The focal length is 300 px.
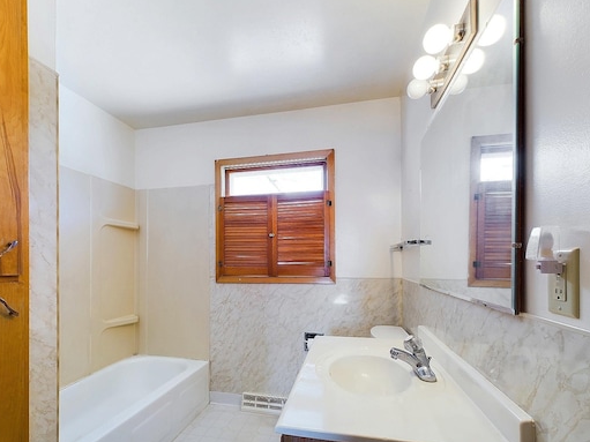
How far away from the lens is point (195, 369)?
7.44ft

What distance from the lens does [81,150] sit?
2154 mm

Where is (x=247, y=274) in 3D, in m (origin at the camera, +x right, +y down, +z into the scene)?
(-0.41, 0.46, 2.47)

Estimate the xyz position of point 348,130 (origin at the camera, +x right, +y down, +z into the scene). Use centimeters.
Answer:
(41, -71, 242)

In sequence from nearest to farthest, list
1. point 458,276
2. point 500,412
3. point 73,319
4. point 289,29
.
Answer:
point 500,412 → point 458,276 → point 289,29 → point 73,319

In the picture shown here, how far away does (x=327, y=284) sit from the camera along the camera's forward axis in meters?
2.32

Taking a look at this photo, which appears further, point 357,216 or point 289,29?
point 357,216

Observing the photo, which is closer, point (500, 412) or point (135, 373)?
point (500, 412)

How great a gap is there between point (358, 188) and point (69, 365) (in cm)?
246

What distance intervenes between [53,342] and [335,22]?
1.92 meters

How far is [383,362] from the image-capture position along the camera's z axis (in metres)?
1.32

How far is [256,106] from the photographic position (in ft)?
7.97

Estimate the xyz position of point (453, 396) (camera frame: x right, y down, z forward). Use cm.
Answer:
(51, 57, 96)

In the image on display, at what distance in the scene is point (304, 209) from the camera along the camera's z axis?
2406 millimetres

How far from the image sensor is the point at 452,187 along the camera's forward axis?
3.84ft

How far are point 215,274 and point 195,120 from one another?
1.37m

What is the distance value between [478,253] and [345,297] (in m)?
1.46

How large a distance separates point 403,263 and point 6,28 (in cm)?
228

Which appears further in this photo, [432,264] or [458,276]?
[432,264]

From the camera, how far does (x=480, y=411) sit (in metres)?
0.85

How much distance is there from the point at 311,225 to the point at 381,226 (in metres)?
0.54

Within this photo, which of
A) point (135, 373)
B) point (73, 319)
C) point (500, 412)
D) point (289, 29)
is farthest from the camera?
point (135, 373)

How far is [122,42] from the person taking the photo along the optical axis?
5.48 feet
